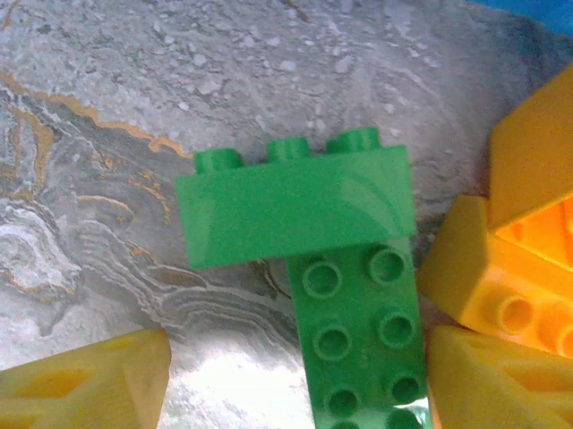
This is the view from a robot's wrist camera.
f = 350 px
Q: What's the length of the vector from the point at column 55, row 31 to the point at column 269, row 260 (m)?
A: 0.086 meters
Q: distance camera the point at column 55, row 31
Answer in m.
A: 0.094 meters
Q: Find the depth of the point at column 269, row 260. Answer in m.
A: 0.105 meters
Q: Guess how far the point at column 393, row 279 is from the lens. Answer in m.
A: 0.085 meters
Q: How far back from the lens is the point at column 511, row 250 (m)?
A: 0.085 meters
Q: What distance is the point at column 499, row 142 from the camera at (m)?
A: 0.100 meters
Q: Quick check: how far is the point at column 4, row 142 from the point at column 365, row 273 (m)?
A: 0.104 meters
